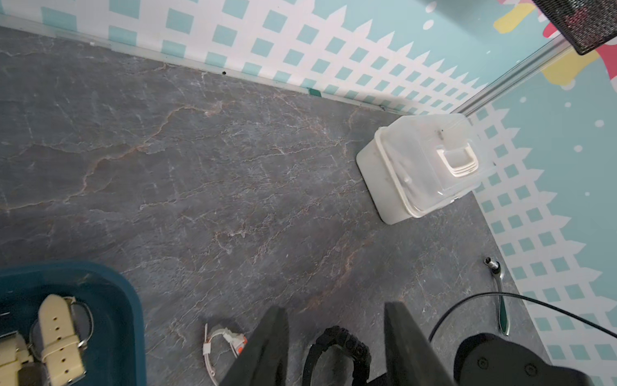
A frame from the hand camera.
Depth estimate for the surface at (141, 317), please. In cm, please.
about 22.2 centimeters
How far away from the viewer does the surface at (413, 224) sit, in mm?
about 536 millimeters
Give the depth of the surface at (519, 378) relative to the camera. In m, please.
about 0.175 meters
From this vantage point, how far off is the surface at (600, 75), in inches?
about 22.1 inches
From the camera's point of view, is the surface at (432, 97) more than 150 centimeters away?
no
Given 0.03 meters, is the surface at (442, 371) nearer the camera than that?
no
